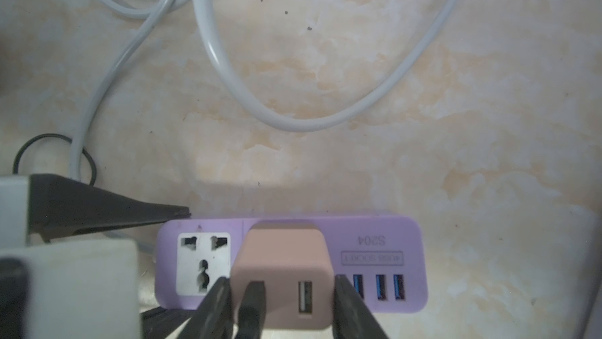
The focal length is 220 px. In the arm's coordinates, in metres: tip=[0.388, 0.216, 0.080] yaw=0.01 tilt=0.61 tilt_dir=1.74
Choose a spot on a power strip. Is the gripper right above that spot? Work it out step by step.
Power strip: at (381, 251)
Where the gripper would land: (283, 276)
Gap right in the image ≈ 0.048 m
Gap up in the image ≈ 0.004 m
Image right, in the arm's axes = (cos(yaw), sin(yaw)) = (cos(0.01), sin(0.01)) = (1.000, 0.010)
Image up, in the arm's axes = (-sin(yaw), cos(yaw)) = (-0.010, 1.000)
Move = gap right × image right + gap up × image up = 0.048 × (1.000, 0.010) + 0.004 × (-0.010, 1.000) = (0.048, 0.004) m
New position = tip + move = (0.388, 0.216) + (0.048, 0.004) = (0.436, 0.220) m
Length of the move = √(0.048² + 0.004²) = 0.048 m
Lined up (within 0.02 m)? 0.048 ≥ 0.02, so no
